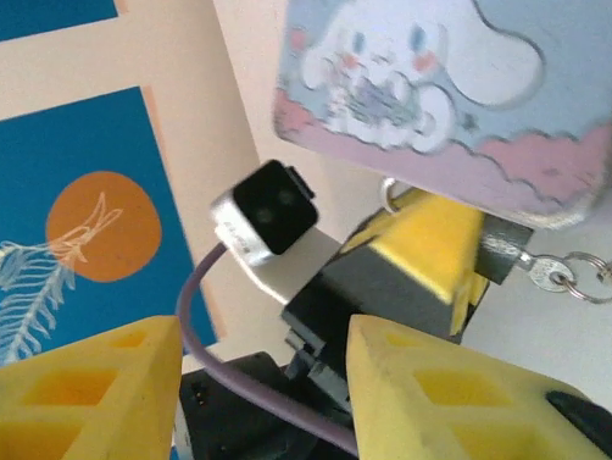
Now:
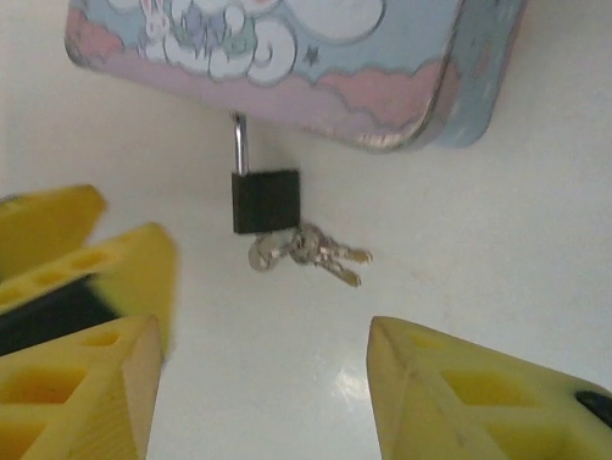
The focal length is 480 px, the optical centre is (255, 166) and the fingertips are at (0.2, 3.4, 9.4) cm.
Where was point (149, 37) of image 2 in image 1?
[332, 110]
